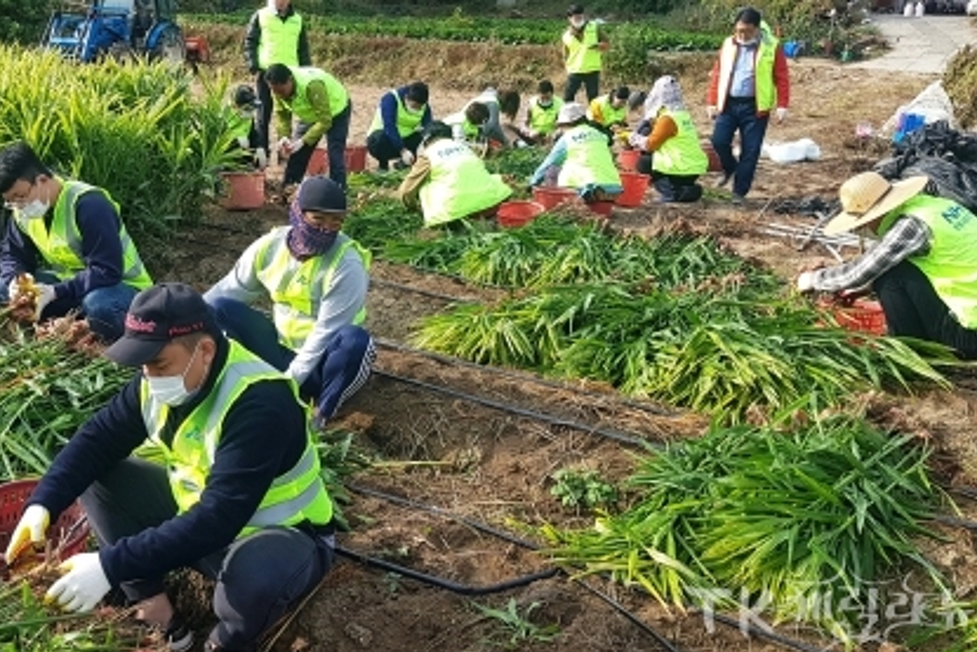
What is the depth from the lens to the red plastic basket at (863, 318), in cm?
502.7
